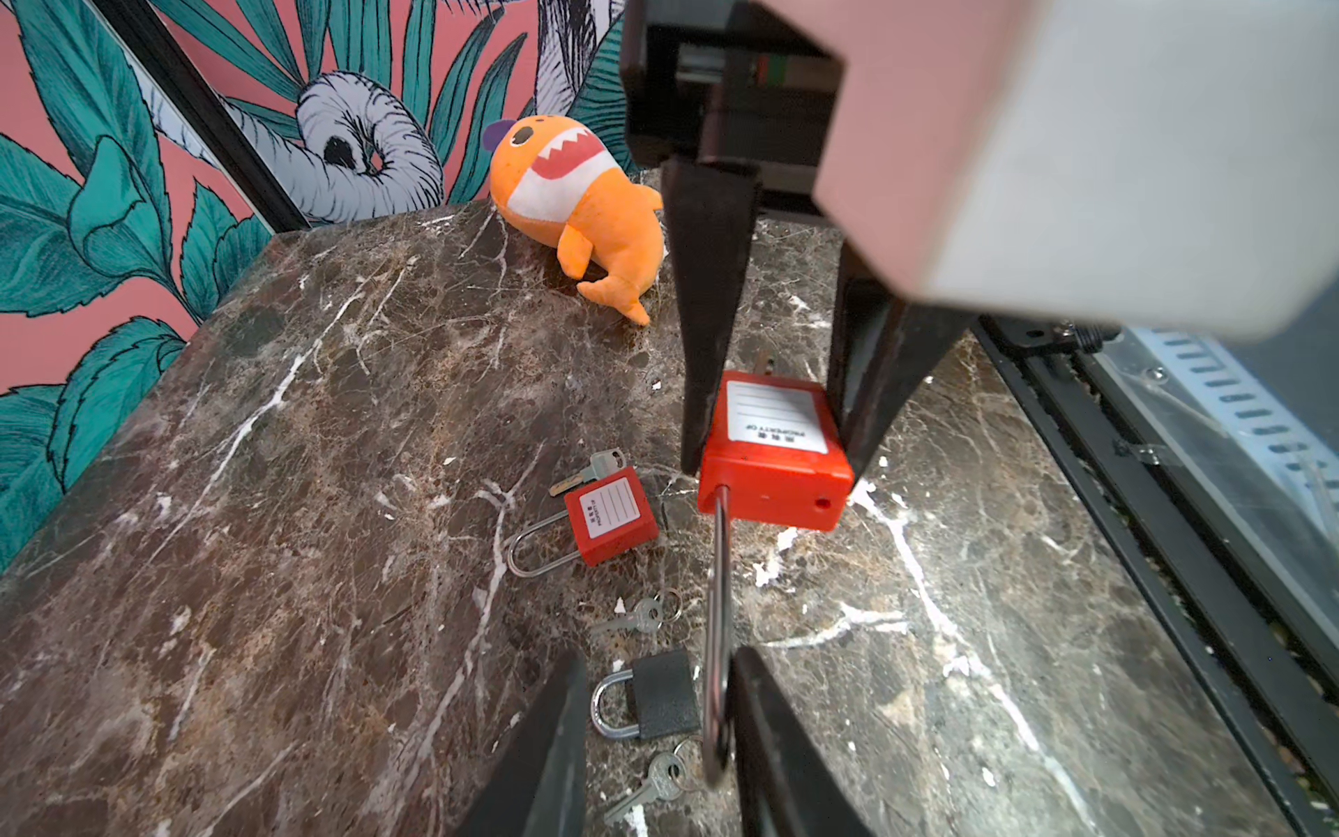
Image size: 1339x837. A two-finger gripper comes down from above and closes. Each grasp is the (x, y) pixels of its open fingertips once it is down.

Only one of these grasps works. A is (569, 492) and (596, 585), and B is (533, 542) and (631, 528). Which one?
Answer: A

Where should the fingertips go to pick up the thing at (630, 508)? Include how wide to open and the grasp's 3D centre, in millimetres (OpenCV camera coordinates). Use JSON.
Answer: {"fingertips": [[599, 465], [631, 588]], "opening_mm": 80, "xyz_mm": [-25, 66, 283]}

